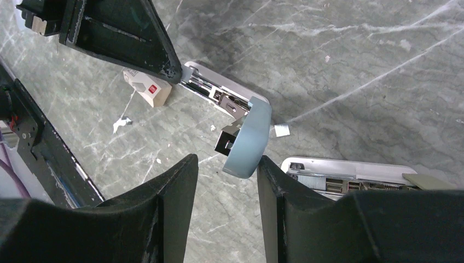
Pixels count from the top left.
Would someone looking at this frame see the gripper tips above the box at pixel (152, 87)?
no
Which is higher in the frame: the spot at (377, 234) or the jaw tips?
the jaw tips
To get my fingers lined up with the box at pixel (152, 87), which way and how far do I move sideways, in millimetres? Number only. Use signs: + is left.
+88
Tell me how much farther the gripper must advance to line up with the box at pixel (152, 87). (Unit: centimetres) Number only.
12.5
